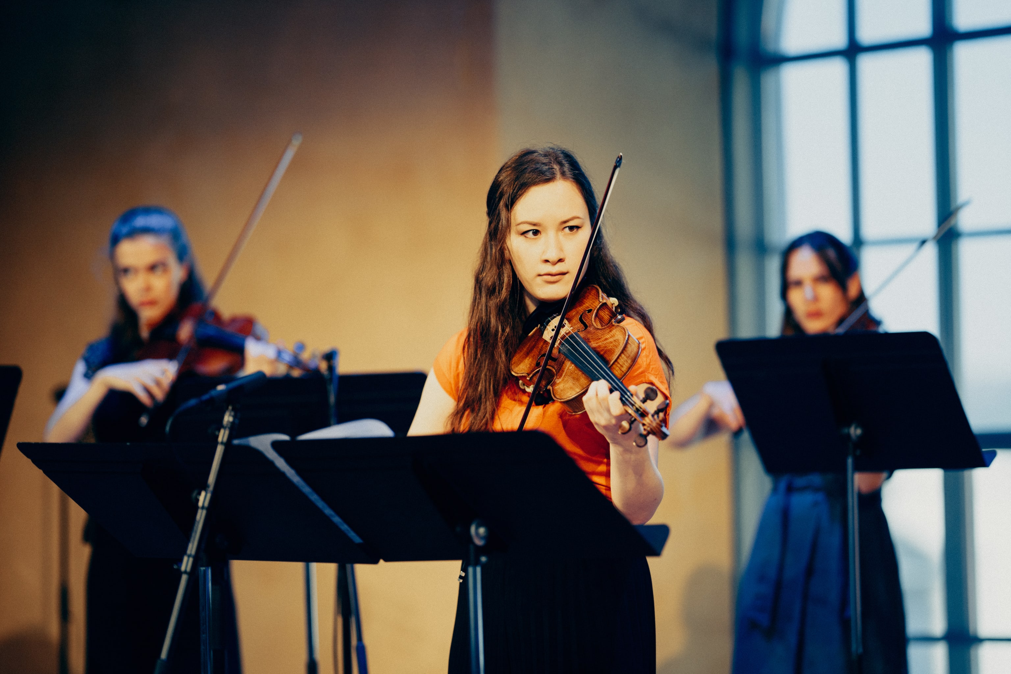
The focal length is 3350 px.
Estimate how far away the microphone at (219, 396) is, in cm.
608.1
